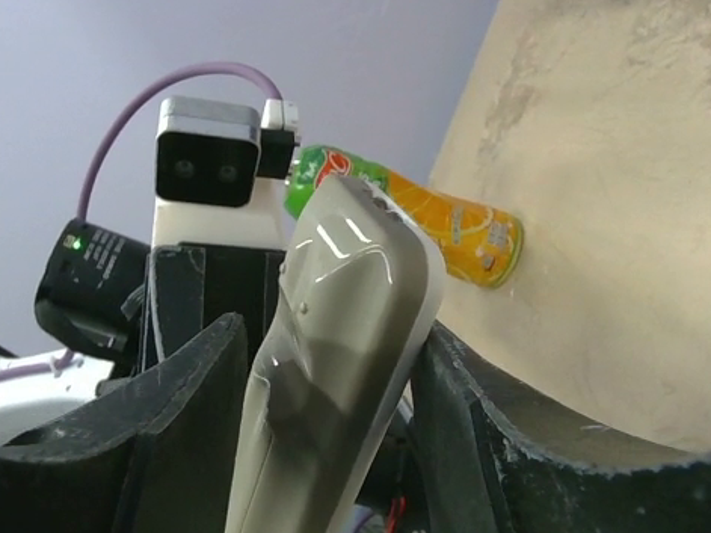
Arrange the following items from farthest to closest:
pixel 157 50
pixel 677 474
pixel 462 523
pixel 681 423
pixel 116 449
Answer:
pixel 157 50 → pixel 681 423 → pixel 462 523 → pixel 116 449 → pixel 677 474

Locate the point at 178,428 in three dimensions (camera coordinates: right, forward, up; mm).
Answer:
(-25, 84, -23)

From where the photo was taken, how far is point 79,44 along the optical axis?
0.65 meters

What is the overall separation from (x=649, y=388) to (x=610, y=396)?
28 millimetres

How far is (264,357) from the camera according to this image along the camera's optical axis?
0.14m

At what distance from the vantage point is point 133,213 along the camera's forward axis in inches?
27.67

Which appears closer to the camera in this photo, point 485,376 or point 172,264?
point 485,376

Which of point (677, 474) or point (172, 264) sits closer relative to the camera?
point (677, 474)

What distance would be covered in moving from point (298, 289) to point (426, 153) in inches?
24.94

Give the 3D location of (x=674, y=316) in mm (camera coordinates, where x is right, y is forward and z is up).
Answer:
(164, 312, -26)

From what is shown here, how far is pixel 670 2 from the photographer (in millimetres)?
395

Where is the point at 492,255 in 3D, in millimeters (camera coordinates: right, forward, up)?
(106, 465, 8)

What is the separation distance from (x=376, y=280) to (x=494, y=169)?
0.47m

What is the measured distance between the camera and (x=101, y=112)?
0.67 m

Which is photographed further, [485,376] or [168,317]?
[168,317]

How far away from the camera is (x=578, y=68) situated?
479 mm

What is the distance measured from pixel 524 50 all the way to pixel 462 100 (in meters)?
0.13

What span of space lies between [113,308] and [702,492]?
305 mm

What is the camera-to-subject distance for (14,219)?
0.68 meters

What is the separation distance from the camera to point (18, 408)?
423 mm

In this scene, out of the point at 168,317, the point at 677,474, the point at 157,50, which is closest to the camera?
the point at 677,474

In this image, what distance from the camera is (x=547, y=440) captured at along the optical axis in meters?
0.07

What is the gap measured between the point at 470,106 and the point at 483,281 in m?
0.27
